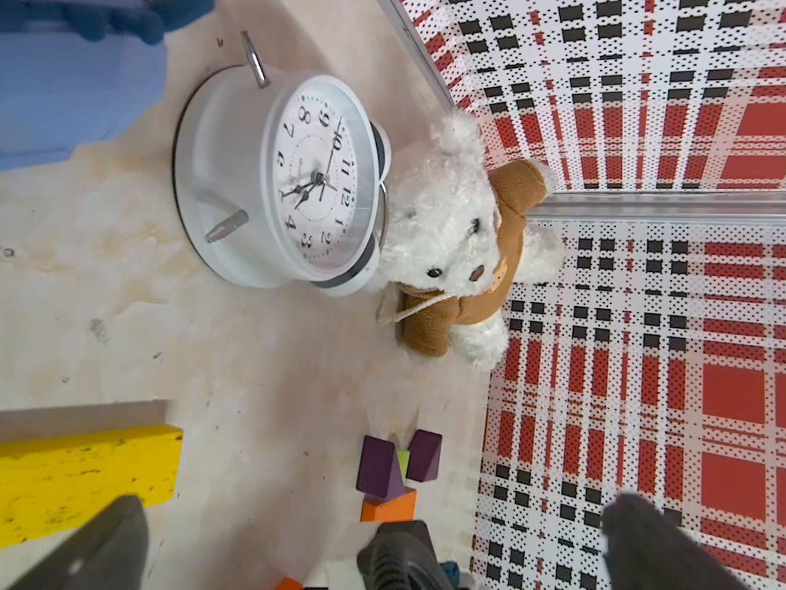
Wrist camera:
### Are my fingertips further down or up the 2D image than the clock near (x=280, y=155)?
Down

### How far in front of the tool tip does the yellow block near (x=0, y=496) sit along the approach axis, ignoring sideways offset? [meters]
0.044 m

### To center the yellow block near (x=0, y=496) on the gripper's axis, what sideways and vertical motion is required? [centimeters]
12.3 cm to the left / 5.0 cm down

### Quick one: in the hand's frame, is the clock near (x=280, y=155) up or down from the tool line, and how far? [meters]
0.025 m up

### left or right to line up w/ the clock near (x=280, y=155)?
Left

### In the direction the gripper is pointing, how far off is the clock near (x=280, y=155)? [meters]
0.161 m

